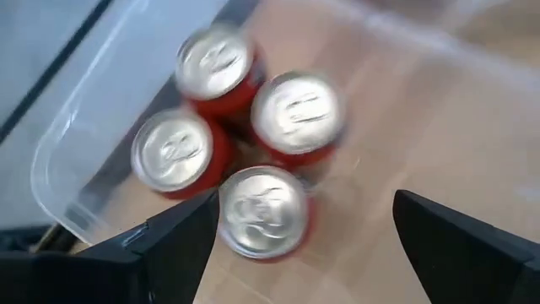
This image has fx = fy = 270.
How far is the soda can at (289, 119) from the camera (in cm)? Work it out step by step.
Physical size ≈ 5.8 cm
Opposite edges: (251, 119), (344, 119)
Size in the image = 344 - 251 = 93 px
Depth = focal length * physical size / size in the image = 270 * 5.8 / 93 = 16.8 cm
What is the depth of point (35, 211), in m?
0.314
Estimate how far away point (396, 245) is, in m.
0.261
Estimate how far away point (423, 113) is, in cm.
27.8
